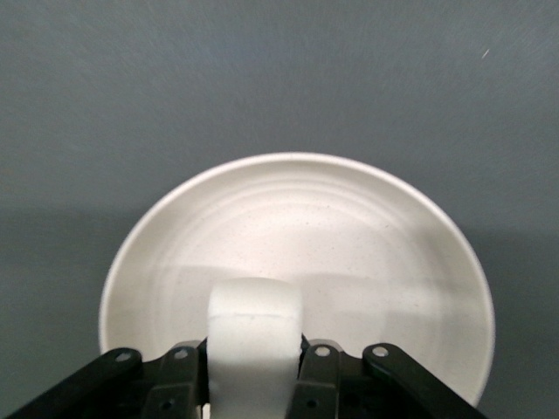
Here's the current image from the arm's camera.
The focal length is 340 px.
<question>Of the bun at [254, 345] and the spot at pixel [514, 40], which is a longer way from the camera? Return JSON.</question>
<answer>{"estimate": "spot at pixel [514, 40]"}</answer>
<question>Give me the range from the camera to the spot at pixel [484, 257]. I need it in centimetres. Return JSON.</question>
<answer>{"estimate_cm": 18.8}</answer>
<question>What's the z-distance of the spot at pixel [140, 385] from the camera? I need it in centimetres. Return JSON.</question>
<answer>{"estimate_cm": 10.6}</answer>
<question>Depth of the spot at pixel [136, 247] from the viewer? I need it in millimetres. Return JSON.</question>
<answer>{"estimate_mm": 172}</answer>
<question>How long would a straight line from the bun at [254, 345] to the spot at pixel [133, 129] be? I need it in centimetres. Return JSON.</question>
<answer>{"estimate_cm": 12.9}</answer>
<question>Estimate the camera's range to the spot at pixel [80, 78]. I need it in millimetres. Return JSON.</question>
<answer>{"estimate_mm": 172}</answer>
